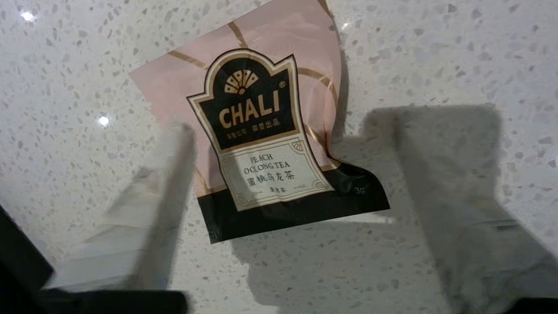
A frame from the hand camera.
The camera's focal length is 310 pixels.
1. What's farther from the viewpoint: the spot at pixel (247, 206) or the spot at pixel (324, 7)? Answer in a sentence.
Comparing how far the spot at pixel (247, 206) and the spot at pixel (324, 7) are from the camera, the farther is the spot at pixel (247, 206).
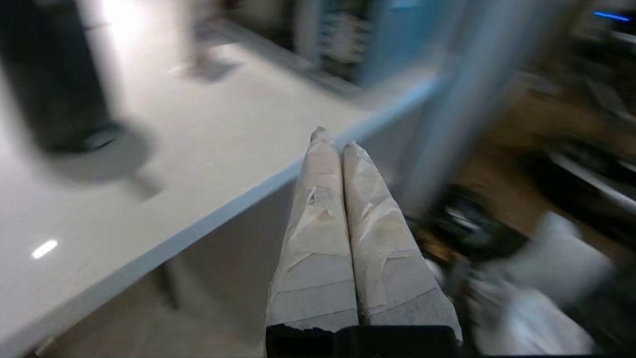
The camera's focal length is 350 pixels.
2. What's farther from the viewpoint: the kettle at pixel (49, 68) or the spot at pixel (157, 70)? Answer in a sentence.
Comparing how far the kettle at pixel (49, 68) and the spot at pixel (157, 70) are from the camera, the farther is the spot at pixel (157, 70).
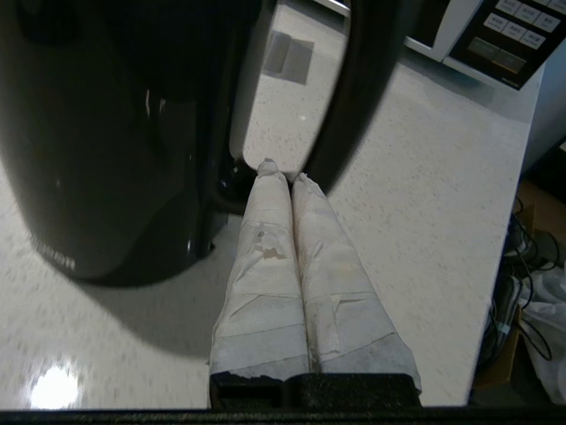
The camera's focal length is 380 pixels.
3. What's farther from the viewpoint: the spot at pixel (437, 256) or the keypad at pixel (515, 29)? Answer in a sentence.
Comparing how far the spot at pixel (437, 256) and the keypad at pixel (515, 29) are from the camera, the farther is the keypad at pixel (515, 29).
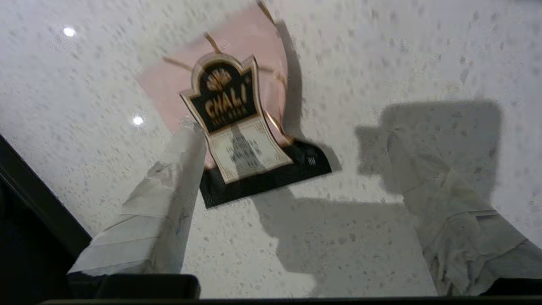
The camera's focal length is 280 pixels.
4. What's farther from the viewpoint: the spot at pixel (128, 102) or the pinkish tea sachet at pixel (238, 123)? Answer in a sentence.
Comparing how far the spot at pixel (128, 102) and the pinkish tea sachet at pixel (238, 123) are from the camera, the farther is the spot at pixel (128, 102).
